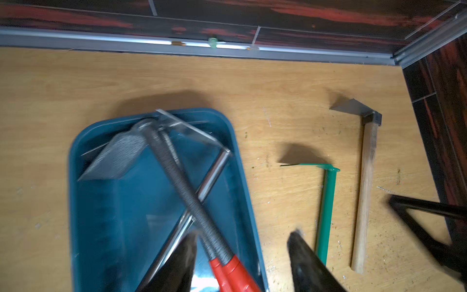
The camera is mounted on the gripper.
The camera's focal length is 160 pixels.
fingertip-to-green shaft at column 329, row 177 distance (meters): 0.343
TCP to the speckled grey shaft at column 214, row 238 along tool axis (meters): 0.088
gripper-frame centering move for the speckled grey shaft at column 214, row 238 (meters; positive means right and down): [-0.032, 0.123]
